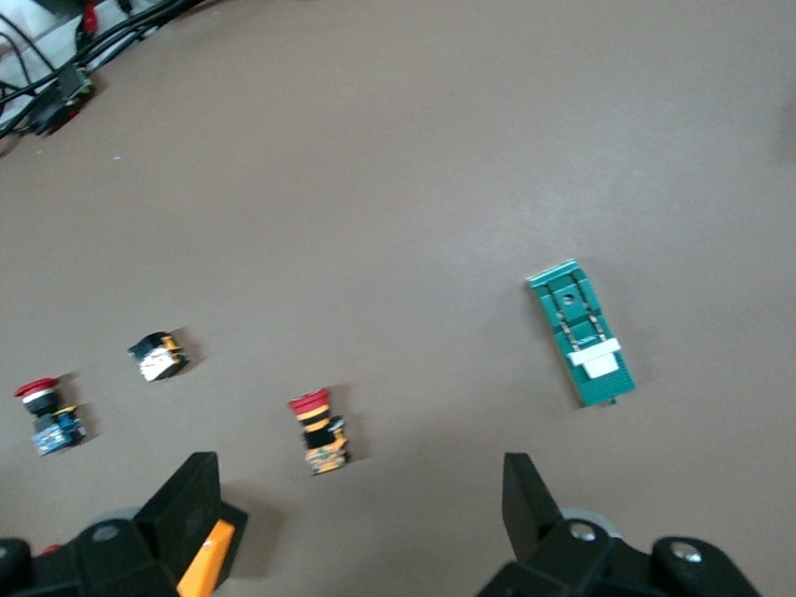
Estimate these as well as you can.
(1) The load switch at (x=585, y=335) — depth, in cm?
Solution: 40.0 centimetres
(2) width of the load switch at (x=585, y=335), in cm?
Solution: 4.4 centimetres
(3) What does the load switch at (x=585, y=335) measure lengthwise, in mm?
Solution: 125 millimetres
